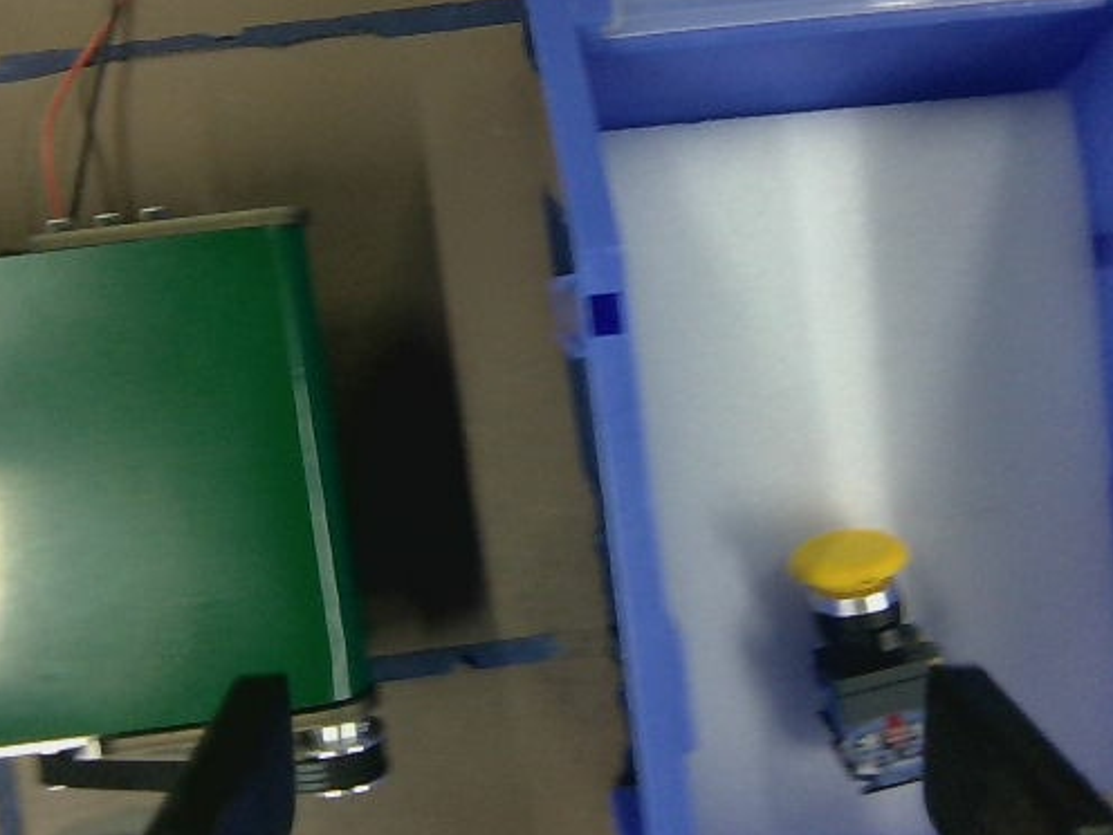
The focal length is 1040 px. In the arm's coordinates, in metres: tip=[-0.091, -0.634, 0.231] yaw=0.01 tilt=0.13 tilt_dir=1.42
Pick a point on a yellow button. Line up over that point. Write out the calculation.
Yellow button: at (847, 564)
Going straight down, the gripper lands at: (549, 496)
Gap right in the picture ≈ 0.098 m
Gap up in the picture ≈ -0.019 m
Picture right, in the arm's axes = (cos(yaw), sin(yaw)) = (cos(0.01), sin(0.01)) = (1.000, 0.010)
Picture up, in the arm's axes = (-sin(yaw), cos(yaw)) = (-0.010, 1.000)
Move = gap right × picture right + gap up × picture up = 0.098 × (1.000, 0.010) + (-0.019) × (-0.010, 1.000) = (0.098, -0.018) m
Target = tip + move = (-0.091, -0.634) + (0.098, -0.018) = (0.007, -0.652) m
Distance to move = √(0.098² + (-0.018)²) = 0.100 m
Already lined up (within 0.02 m)? 0.100 ≥ 0.02, so no
